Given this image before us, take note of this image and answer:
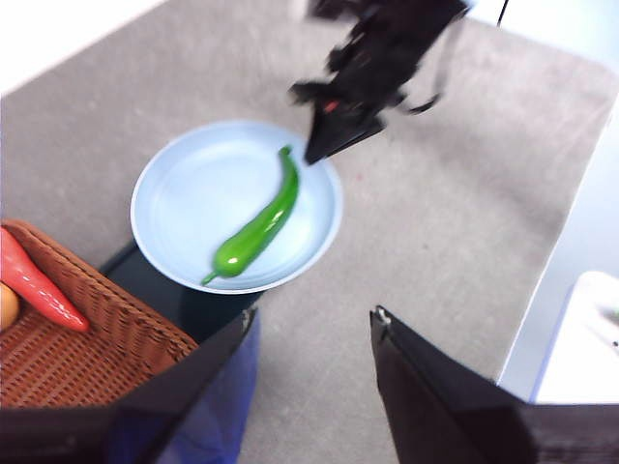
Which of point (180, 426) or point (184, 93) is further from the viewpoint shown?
point (184, 93)

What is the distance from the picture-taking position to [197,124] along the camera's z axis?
2.084ft

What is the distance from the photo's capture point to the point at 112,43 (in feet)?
2.411

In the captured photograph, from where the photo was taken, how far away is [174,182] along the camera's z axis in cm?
51.1

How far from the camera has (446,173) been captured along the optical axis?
0.595 m

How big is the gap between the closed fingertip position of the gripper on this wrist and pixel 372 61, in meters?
0.294

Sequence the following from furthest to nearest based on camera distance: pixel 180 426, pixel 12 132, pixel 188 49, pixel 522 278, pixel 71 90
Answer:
pixel 188 49 → pixel 71 90 → pixel 12 132 → pixel 522 278 → pixel 180 426

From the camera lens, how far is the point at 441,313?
477 millimetres

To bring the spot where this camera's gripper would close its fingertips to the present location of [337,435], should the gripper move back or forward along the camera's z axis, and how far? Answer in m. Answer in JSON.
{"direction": "forward", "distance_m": 0.271}

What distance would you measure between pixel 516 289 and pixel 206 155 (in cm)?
39.4

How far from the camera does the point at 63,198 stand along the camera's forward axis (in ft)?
1.809

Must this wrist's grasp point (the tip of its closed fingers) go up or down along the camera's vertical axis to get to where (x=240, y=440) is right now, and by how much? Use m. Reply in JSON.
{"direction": "down", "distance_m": 0.023}

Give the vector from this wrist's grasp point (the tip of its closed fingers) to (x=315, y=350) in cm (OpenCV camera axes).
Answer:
(-0.1, 9.4, 31.6)

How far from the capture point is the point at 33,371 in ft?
1.368

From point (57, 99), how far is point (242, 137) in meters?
0.322

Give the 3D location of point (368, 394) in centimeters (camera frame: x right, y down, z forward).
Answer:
(4.9, 15.7, 42.5)

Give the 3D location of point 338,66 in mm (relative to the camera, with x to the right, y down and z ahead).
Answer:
(19, -149, 395)

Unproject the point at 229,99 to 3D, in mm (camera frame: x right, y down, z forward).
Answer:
(-132, -203, 668)

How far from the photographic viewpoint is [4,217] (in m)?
0.533

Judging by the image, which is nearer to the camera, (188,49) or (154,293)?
(154,293)

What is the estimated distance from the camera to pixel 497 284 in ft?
1.635

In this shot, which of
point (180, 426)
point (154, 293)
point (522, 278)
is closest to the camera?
point (180, 426)

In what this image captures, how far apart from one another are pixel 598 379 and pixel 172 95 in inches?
25.69

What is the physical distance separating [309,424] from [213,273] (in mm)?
176

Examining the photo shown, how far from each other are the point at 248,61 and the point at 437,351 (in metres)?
0.708

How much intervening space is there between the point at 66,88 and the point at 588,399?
2.571 feet

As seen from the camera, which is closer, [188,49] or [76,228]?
[76,228]
